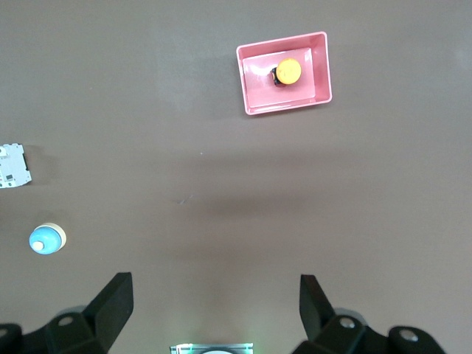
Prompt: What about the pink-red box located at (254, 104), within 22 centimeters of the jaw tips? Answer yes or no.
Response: no

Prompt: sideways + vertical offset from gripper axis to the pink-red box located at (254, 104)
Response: 4.6 centimeters to the right, 15.4 centimeters up

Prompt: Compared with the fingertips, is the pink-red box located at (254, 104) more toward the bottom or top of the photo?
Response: top

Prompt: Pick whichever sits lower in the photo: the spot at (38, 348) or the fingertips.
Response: the spot at (38, 348)

